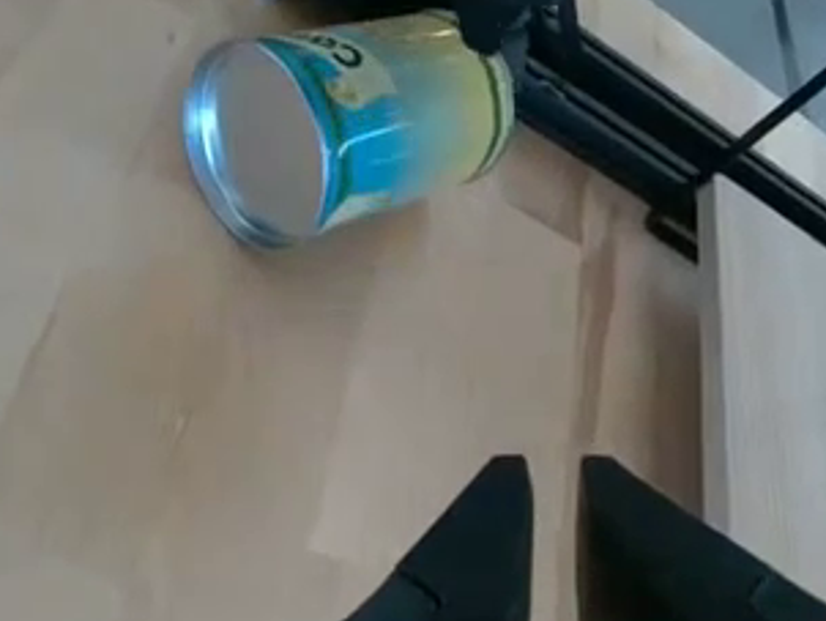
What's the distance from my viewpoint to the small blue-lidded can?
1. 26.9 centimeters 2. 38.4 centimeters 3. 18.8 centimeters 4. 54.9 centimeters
1

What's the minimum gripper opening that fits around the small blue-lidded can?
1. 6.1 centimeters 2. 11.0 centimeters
1

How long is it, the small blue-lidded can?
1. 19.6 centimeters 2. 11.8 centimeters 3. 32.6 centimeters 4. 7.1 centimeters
2

